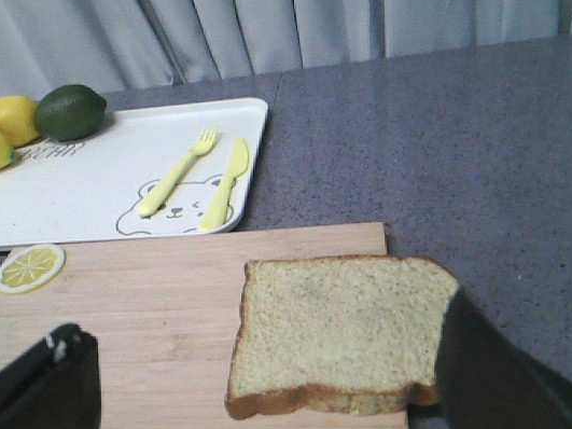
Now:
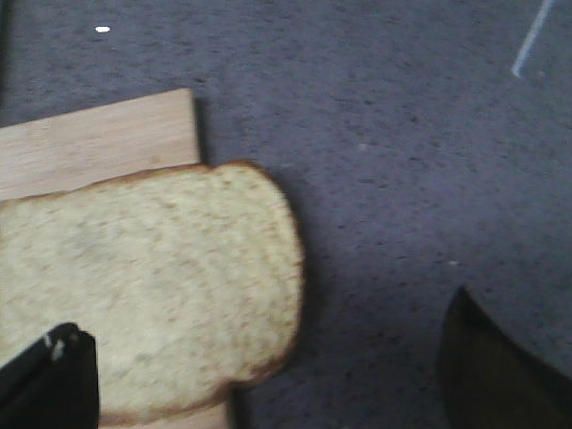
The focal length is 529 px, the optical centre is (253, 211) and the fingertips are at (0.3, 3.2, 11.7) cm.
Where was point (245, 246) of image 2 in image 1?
[427, 306]
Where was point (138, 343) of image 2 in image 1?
[344, 349]
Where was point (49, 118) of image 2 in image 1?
[282, 229]
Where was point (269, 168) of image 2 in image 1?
[445, 265]
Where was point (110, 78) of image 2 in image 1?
[323, 217]
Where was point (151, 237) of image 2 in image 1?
[356, 291]
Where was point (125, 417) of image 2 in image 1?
[332, 389]
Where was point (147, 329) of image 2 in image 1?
[351, 342]
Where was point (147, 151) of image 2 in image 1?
[350, 251]
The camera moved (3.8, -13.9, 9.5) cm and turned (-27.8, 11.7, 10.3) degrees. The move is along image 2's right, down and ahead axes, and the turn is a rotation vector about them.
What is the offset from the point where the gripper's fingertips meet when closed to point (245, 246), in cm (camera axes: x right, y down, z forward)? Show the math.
In image 1: (427, 306)
Lens distortion: small
Without the rotation = (427, 306) rotated by (27.8, -11.7, -10.3) degrees = (307, 21)
Disparity in y = 21 - 246 = -225 px
Pixels from centre = 21 - 211 = -190 px
Depth = (focal length * move down - pixels from centre * move ahead) / disparity = (529 * (-13.9) - (-190) * 9.5) / (-225) = (-7353.1 - (-1805)) / (-225) = -5548.1 / (-225) = 24.7 cm
Right of the camera = (x - centre x) * depth / focal length = (245 - 253) * 24.7 / 529 = -0.4 cm
Down from the camera = (y - centre y) * depth / focal length = (246 - 211) * 24.7 / 529 = 1.6 cm
From the fingertips = (right, down, depth) - fingertips = (-0.4, 1.6, 24.7) - (0.3, 3.2, 11.7) = (-0.7, -1.6, 13.0) cm
Would the fingertips close on that exact spot? no
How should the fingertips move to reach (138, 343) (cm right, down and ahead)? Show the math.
In image 1: (344, 349)
Lens distortion: small
Without the rotation = (344, 349) rotated by (27.8, -11.7, -10.3) degrees = (233, 79)
Disparity in y = 79 - 343 = -264 px
Pixels from centre = 79 - 211 = -132 px
Depth = (focal length * move down - pixels from centre * move ahead) / disparity = (529 * (-13.9) - (-132) * 9.5) / (-264) = (-7353.1 - (-1254)) / (-264) = -6099.1 / (-264) = 23.1 cm
Right of the camera = (x - centre x) * depth / focal length = (138 - 253) * 23.1 / 529 = -5.0 cm
Down from the camera = (y - centre y) * depth / focal length = (343 - 211) * 23.1 / 529 = 5.8 cm
From the fingertips = (right, down, depth) - fingertips = (-5.0, 5.8, 23.1) - (0.3, 3.2, 11.7) = (-5.3, 2.6, 11.4) cm
Would the fingertips close on that exact spot? no
